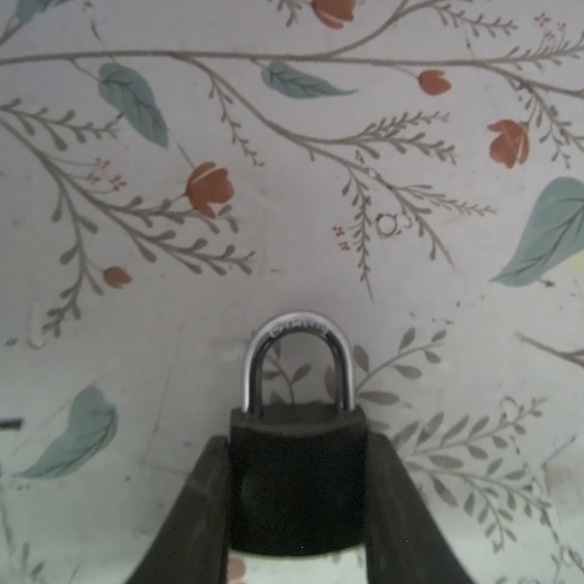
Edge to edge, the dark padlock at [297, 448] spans 3 centimeters.
